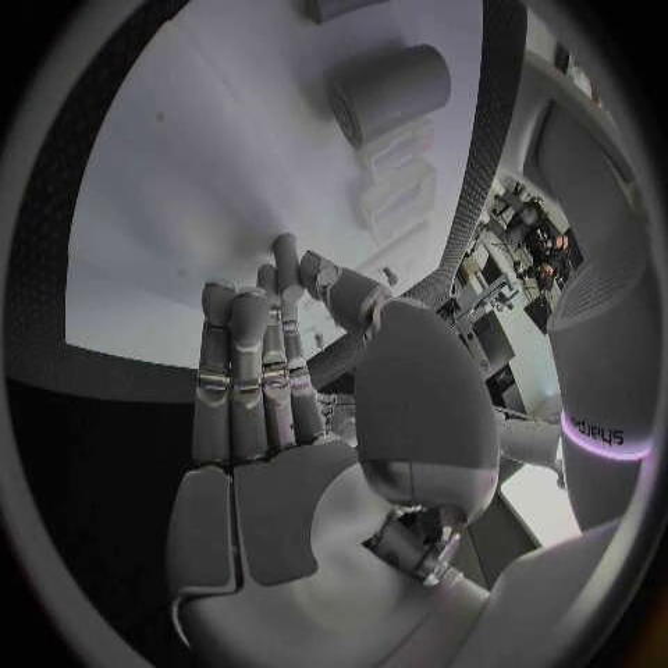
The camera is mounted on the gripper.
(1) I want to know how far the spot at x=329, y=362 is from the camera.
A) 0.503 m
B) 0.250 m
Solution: A
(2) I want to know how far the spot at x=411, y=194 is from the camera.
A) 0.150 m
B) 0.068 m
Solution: A
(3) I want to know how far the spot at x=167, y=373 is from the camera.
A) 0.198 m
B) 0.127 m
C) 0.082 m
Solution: A
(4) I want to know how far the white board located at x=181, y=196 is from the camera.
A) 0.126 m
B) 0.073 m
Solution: B
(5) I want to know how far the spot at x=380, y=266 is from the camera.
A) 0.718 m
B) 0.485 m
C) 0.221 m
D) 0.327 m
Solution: C
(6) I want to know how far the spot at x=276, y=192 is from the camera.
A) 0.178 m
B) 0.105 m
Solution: B
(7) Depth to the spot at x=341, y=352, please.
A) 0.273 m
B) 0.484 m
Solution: B
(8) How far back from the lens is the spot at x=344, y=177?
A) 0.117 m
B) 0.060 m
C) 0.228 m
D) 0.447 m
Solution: A
